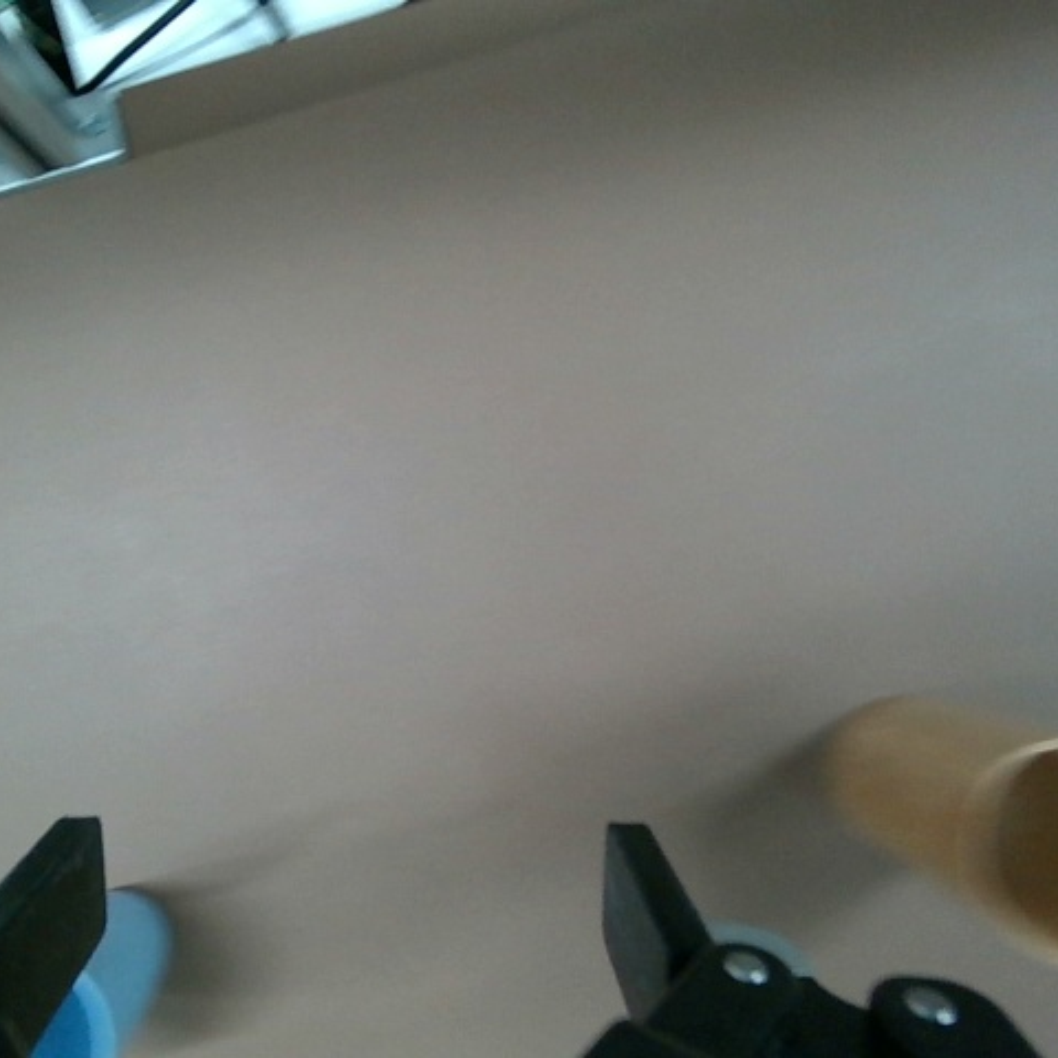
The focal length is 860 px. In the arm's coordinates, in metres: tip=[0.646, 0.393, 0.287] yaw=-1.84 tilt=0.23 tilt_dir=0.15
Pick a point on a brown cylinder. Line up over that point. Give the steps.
Brown cylinder: at (895, 772)
Spot straight below the gripper: (447, 696)
Gap right in the image ≈ 0.200 m
Gap up in the image ≈ -0.031 m
Image right, in the arm's axes = (cos(yaw), sin(yaw)) = (cos(-1.84), sin(-1.84)) = (-0.266, -0.964)
Image up, in the arm's axes = (-sin(yaw), cos(yaw)) = (0.964, -0.266)
Move = gap right * image right + gap up * image up = 0.200 * (-0.266, -0.964) + (-0.031) * (0.964, -0.266) = (-0.083, -0.185) m
Target = tip + move = (0.646, 0.393) + (-0.083, -0.185) = (0.563, 0.208) m
Distance to move = sqrt((-0.083)^2 + (-0.185)^2) = 0.203 m
Lined up to begin with (within 0.02 m)? 0.203 >= 0.02, so no
